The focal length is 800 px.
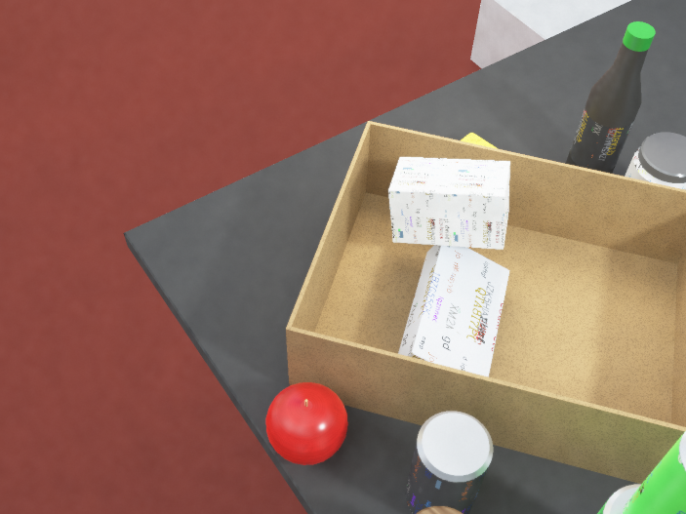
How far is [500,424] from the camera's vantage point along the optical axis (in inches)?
30.66

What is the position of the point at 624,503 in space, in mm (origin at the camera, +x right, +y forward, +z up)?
(224, 629, -196)

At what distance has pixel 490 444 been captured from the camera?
2.245ft

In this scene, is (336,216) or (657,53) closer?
(336,216)

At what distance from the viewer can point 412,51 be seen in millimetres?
2407

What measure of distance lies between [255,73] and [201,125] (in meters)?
0.26

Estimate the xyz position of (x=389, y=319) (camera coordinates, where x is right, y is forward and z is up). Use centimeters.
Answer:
(5.3, 90.2, -7.1)

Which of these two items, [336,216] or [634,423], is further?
[336,216]

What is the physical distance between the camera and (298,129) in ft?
7.18

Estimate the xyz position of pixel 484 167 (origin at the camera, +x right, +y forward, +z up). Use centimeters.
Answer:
(15.2, 85.6, 9.6)

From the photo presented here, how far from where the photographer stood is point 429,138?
920mm

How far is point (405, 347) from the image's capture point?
822 millimetres

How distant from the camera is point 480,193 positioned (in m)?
0.82

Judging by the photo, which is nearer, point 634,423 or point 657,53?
point 634,423

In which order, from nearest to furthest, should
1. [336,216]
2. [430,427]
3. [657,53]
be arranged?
[430,427], [336,216], [657,53]

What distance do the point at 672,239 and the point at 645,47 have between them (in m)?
0.23

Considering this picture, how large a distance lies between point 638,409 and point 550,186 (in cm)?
26.7

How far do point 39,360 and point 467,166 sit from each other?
1214 mm

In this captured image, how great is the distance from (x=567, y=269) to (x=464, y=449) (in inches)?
13.82

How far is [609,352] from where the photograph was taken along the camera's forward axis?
2.892 feet

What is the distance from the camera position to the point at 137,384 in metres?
1.70

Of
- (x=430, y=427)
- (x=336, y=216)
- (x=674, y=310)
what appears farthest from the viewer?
(x=674, y=310)

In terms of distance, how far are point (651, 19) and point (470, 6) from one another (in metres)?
1.36
